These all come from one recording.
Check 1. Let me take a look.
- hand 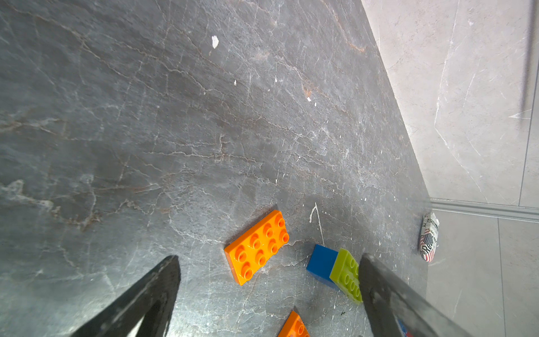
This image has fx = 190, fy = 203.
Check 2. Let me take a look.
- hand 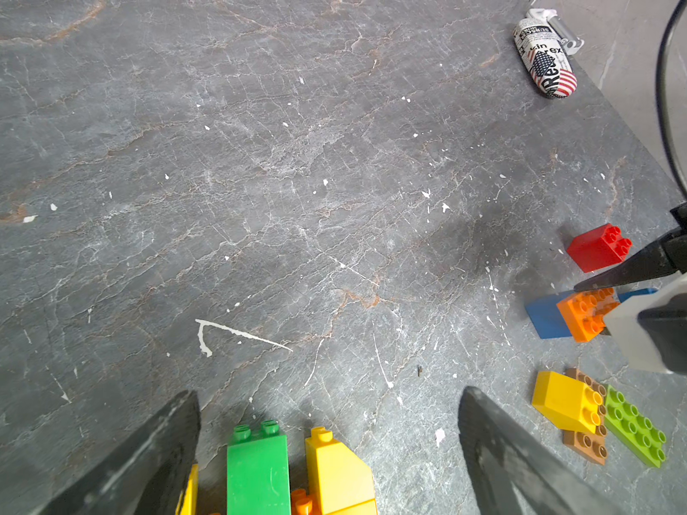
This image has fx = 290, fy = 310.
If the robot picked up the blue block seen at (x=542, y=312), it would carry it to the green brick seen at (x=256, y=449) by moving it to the left in the frame.
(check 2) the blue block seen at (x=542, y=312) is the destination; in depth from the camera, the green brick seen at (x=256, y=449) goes farther
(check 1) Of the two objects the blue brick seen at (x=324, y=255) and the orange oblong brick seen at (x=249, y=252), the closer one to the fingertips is the orange oblong brick.
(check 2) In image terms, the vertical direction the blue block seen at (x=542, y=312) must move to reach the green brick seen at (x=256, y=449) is down.
